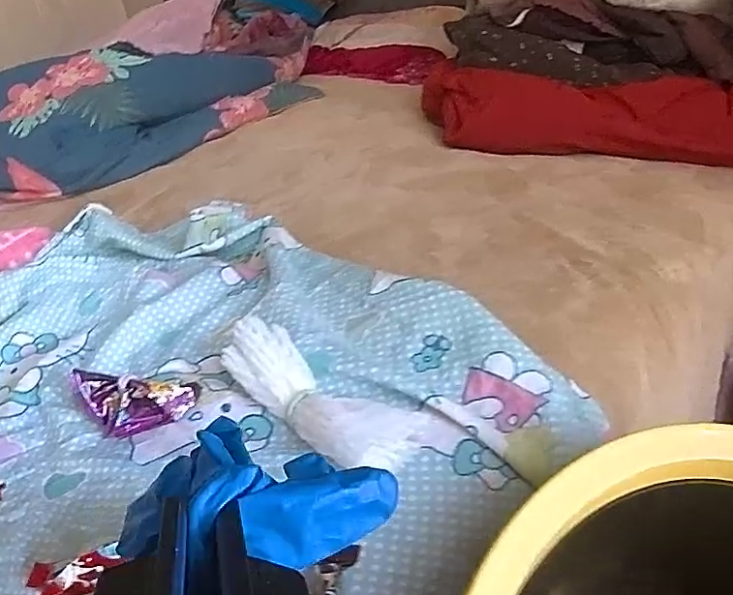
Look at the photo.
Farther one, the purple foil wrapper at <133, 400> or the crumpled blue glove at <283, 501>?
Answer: purple foil wrapper
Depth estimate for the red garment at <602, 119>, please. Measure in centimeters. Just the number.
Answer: 69.0
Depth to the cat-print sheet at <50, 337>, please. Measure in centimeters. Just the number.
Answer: 45.6
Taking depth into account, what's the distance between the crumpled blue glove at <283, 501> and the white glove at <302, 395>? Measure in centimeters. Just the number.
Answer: 20.8
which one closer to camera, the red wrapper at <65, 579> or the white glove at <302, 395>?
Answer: red wrapper
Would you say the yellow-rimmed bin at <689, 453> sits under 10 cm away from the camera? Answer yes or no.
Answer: No
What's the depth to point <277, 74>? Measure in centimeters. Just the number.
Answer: 118.0
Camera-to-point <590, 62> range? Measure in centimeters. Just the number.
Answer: 75.1
